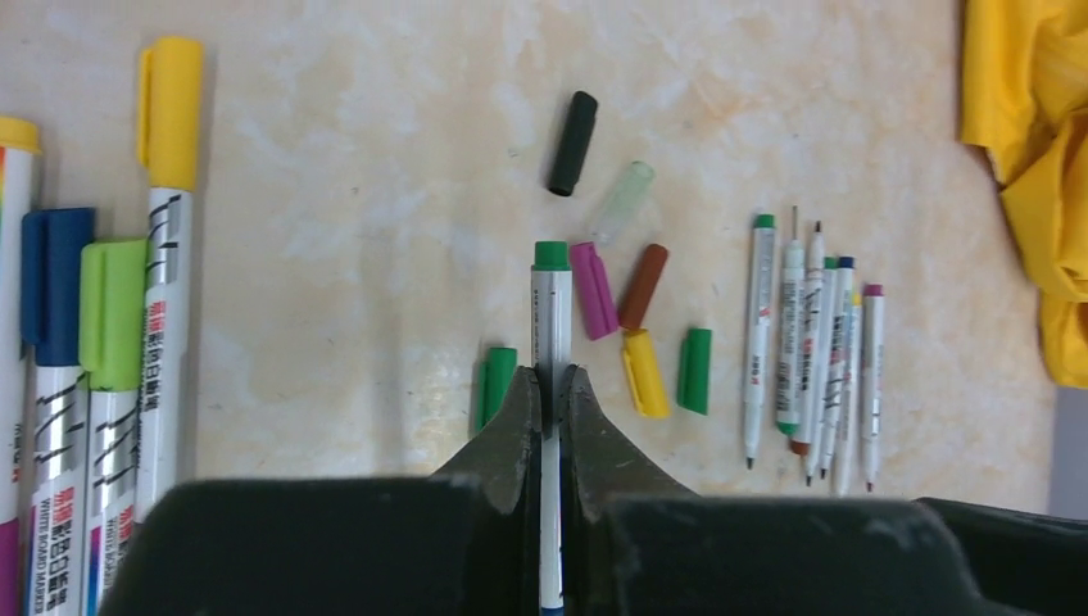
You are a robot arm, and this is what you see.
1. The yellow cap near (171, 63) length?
It comes to about 4.1 centimetres.
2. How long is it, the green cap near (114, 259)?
I'd put the green cap near (114, 259) at 3.9 centimetres.
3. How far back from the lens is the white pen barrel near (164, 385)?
About 15.2 centimetres from the camera.
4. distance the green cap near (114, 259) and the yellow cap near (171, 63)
About 5.6 centimetres, straight-line.
